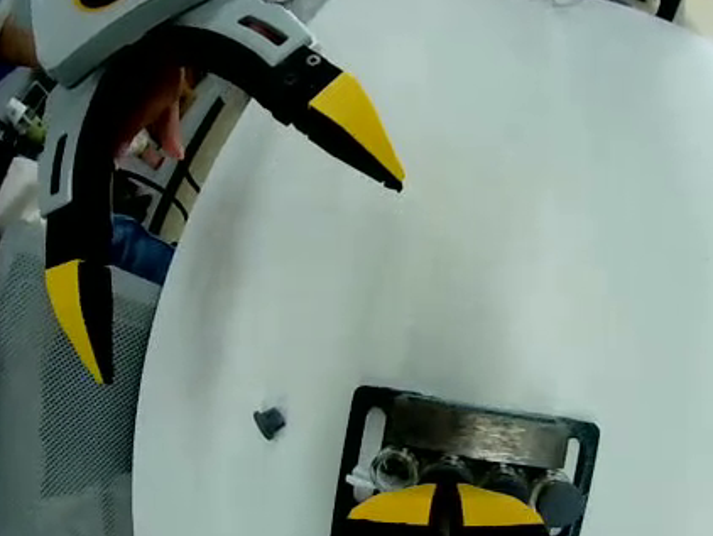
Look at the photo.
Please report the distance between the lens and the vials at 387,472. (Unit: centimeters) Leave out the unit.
12.7

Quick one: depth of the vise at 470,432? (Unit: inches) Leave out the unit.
4.9

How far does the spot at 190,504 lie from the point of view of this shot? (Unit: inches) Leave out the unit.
7.8

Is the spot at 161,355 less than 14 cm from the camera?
no

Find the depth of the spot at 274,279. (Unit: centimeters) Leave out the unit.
23.7

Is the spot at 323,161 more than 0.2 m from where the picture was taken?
yes

